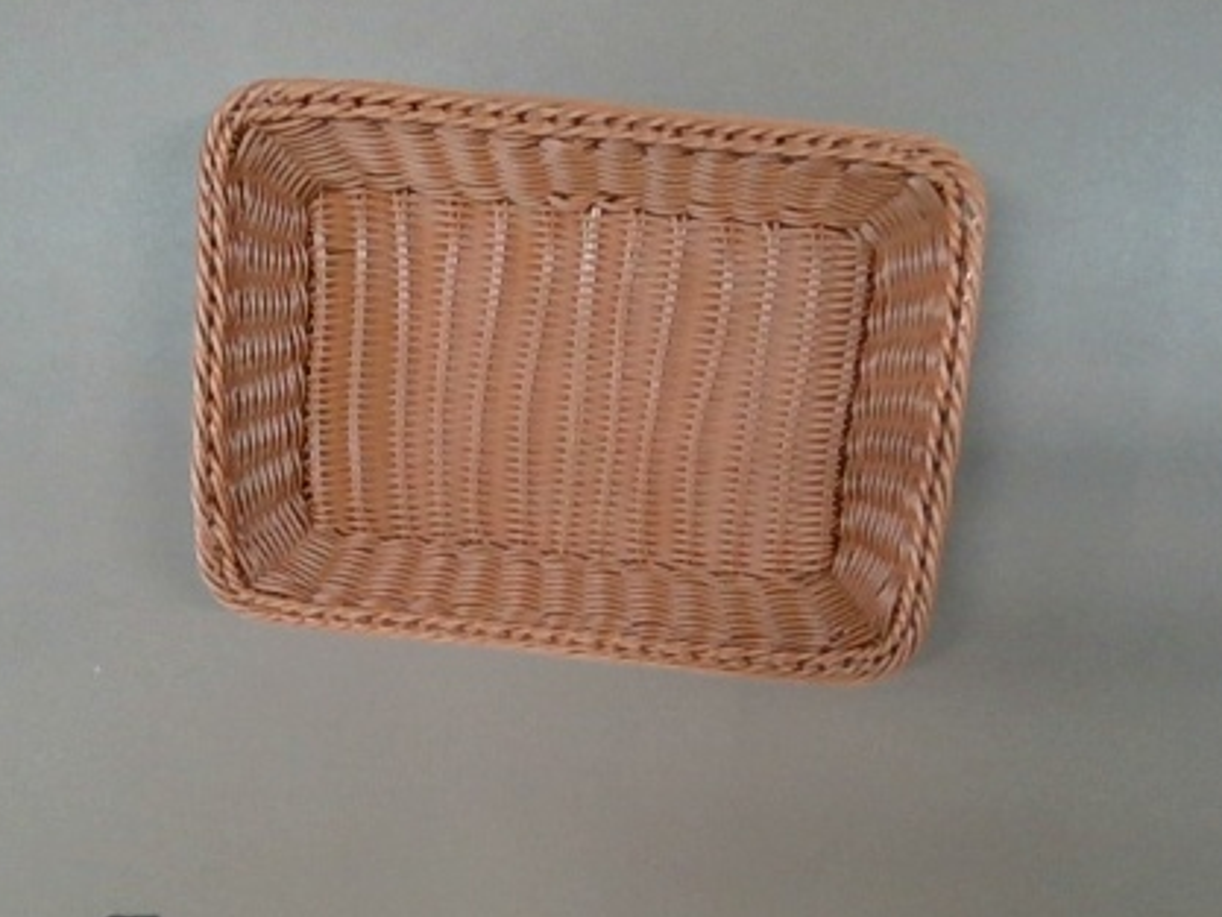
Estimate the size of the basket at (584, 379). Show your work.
Real size ~ 34.2 cm
Opposite edges: (196, 342), (960, 416)
Size in the image = sqrt((960 - 196)**2 + (416 - 342)**2) = 768 px
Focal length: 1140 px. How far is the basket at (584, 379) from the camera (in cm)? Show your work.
Distance from the camera = focal length * real size / size in the image = 1140 * 34.2 / 768 = 50.8 cm
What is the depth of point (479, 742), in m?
0.602
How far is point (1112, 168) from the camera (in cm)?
53.1
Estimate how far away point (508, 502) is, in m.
0.575
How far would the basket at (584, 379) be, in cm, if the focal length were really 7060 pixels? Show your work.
Distance from the camera = focal length * real size / size in the image = 7060 * 34.2 / 768 = 314.4 cm
